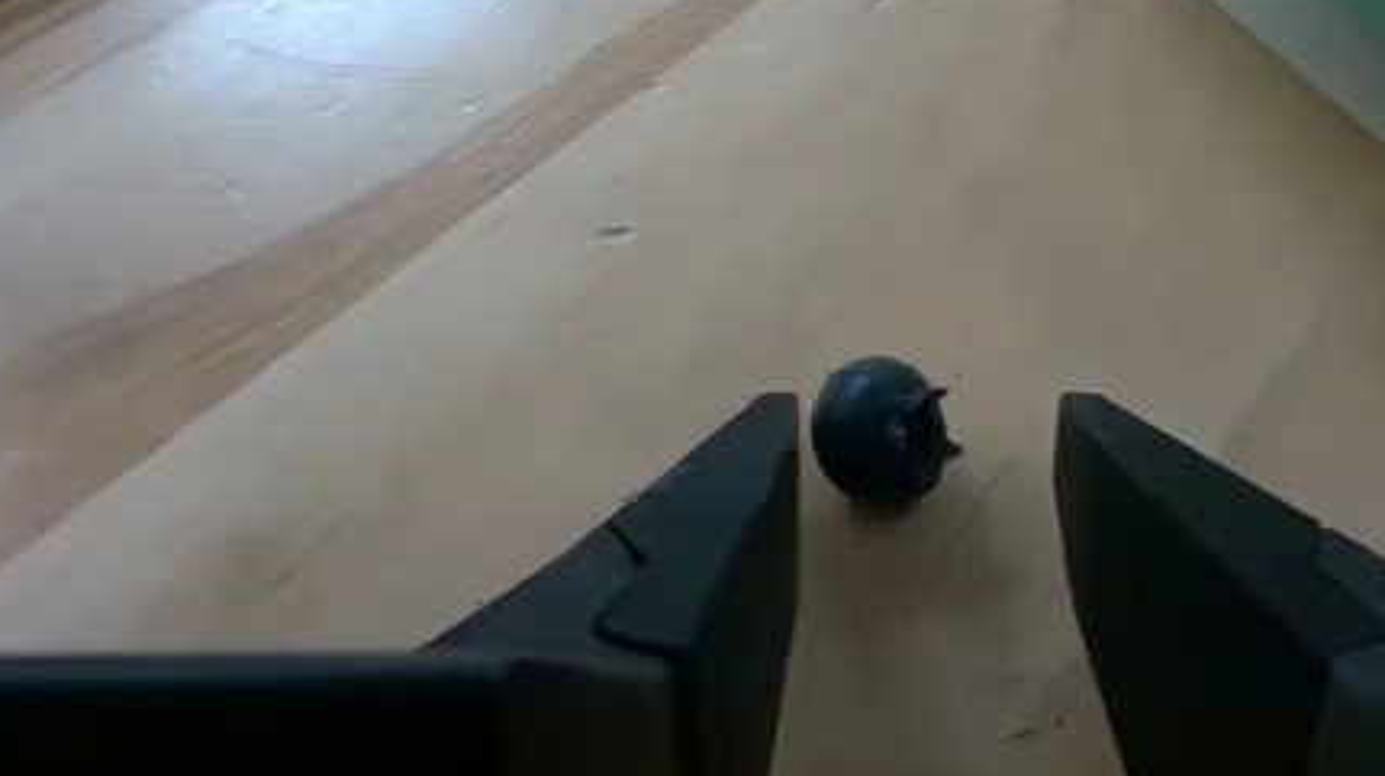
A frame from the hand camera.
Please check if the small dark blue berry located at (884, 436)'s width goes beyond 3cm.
No
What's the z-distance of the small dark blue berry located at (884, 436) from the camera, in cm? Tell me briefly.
Its depth is about 10.9cm.
